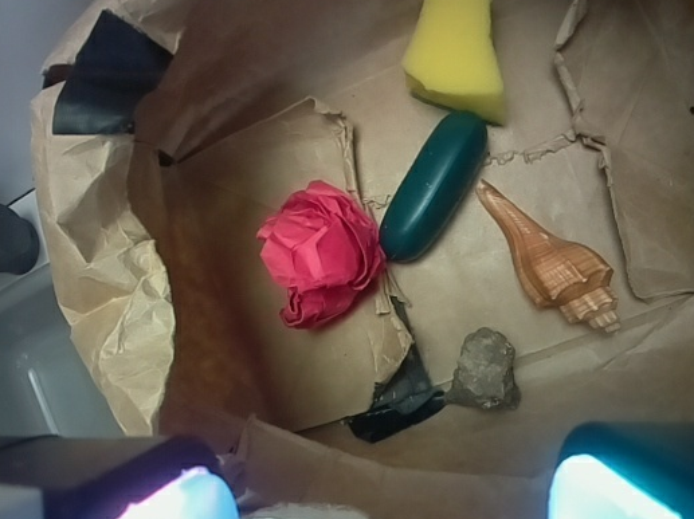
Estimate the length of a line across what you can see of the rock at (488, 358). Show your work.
Real span ≈ 3.3 cm
Endpoints: (481, 407), (493, 330)
Span in the image = √((493 - 481)² + (407 - 330)²) = 78 px
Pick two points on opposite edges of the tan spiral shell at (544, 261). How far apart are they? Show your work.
Real span ≈ 2.6 cm
Endpoints: (526, 291), (559, 239)
Span in the image = √((559 - 526)² + (291 - 239)²) = 62 px
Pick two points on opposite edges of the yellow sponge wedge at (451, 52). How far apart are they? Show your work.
Real span ≈ 3.7 cm
Endpoints: (406, 52), (494, 52)
Span in the image = 494 - 406 = 88 px
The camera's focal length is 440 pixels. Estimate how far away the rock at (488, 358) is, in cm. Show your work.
Distance = focal length × real span / span in the image = 440 × 3.3 / 78 = 18.6 cm
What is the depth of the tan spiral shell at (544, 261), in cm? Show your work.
Distance = focal length × real span / span in the image = 440 × 2.6 / 62 = 18.5 cm
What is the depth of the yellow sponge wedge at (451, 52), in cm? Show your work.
Distance = focal length × real span / span in the image = 440 × 3.7 / 88 = 18.5 cm
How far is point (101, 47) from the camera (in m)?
0.121
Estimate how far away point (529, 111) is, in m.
0.201
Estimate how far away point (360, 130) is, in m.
0.215
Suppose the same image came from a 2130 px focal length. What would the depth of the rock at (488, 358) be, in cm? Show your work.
Distance = focal length × real span / span in the image = 2130 × 3.3 / 78 = 90.1 cm
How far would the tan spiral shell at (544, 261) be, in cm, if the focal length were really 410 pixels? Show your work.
Distance = focal length × real span / span in the image = 410 × 2.6 / 62 = 17.2 cm
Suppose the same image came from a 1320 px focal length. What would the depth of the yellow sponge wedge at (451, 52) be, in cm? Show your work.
Distance = focal length × real span / span in the image = 1320 × 3.7 / 88 = 55.5 cm
